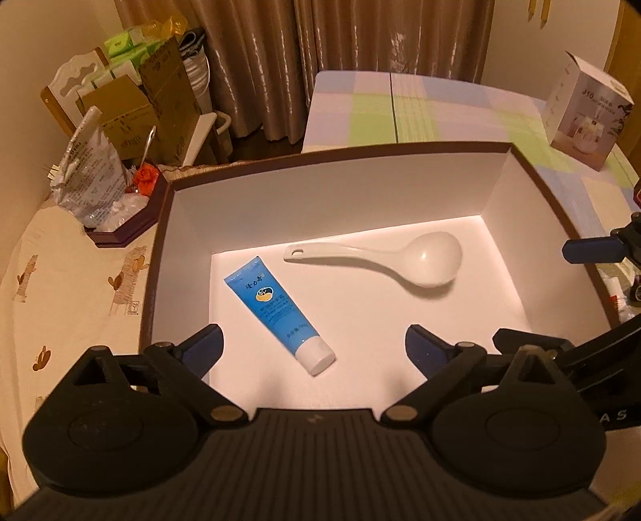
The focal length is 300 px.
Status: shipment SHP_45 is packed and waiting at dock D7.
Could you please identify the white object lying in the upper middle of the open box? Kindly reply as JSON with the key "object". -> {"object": "spoon"}
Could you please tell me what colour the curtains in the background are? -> The curtains are brown.
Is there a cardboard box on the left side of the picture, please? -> Yes, there is.
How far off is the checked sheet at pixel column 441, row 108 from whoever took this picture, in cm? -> 47.5 cm.
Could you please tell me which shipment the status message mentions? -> SHP_45
